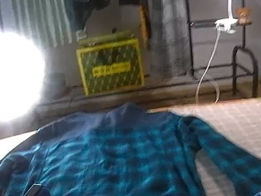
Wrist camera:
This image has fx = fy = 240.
<question>Find the depth of the yellow box near (110,68). In metres, please. A rough figure will do. Leave out the unit.</question>
<answer>1.3</answer>
<question>Width across the yellow box near (110,68), please. In metres, please. A rough figure will do. Leave out the unit.</question>
<answer>0.3</answer>
